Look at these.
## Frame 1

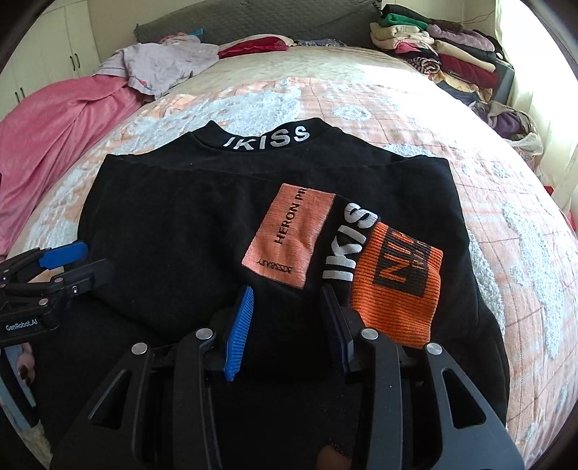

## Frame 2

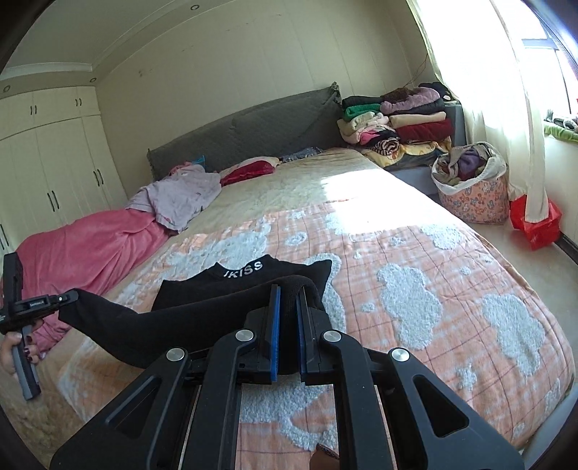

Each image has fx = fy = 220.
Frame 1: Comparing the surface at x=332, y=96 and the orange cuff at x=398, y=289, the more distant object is the surface at x=332, y=96.
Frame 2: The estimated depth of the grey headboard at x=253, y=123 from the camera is 193 cm.
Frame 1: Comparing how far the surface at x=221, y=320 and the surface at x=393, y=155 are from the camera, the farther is the surface at x=393, y=155.
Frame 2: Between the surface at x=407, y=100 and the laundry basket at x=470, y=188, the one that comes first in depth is the laundry basket at x=470, y=188.
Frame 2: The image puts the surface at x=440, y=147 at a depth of 128 cm.
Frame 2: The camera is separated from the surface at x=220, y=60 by 178 cm.
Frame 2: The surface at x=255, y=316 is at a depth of 9 cm.
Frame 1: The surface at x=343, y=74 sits 48 cm from the camera.
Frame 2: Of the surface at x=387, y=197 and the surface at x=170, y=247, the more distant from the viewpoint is the surface at x=170, y=247.
